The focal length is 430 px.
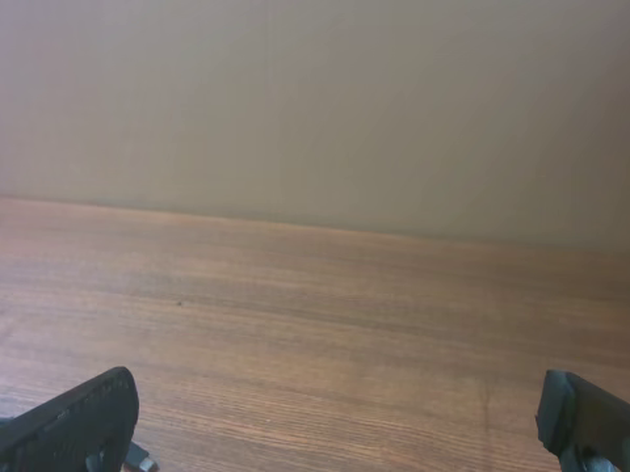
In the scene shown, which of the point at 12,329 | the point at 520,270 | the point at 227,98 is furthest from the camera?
the point at 227,98

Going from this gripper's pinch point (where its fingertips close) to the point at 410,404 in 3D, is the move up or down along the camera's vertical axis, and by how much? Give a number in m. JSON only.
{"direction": "down", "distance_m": 0.099}

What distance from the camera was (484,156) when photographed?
0.563m

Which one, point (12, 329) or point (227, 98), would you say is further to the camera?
point (227, 98)

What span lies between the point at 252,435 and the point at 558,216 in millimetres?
496

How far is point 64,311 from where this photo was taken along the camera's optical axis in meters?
0.455

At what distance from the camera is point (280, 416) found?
0.325 m

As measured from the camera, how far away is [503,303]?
0.456 meters

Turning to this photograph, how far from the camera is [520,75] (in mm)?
514

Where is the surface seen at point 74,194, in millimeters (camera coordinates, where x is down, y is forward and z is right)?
(-70, 745, -405)

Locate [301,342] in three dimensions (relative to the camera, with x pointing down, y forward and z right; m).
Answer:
(0.101, 0.404, -0.012)

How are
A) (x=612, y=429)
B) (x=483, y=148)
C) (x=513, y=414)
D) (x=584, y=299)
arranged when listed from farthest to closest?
(x=483, y=148) → (x=584, y=299) → (x=513, y=414) → (x=612, y=429)

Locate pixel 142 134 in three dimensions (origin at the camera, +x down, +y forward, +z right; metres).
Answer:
(-0.156, 0.669, -0.263)

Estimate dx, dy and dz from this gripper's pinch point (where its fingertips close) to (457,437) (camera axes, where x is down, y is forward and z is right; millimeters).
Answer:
(113, 208, 97)

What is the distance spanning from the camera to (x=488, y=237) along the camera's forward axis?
23.87 inches

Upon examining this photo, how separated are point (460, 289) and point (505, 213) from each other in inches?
6.77

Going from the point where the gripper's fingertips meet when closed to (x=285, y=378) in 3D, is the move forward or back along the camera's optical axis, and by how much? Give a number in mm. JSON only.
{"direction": "forward", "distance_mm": 266}

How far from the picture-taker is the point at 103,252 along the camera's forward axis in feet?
1.891

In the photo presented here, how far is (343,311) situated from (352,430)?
0.151m

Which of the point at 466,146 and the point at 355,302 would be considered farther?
the point at 466,146

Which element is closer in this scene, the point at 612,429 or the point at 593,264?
the point at 612,429

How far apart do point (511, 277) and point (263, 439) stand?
35.8cm

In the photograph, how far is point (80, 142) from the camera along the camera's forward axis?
2.294ft

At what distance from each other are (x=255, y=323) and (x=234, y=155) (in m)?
0.305

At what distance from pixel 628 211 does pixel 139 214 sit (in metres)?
0.719

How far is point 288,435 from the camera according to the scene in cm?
30.9

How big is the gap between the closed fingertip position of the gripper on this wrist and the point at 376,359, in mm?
298
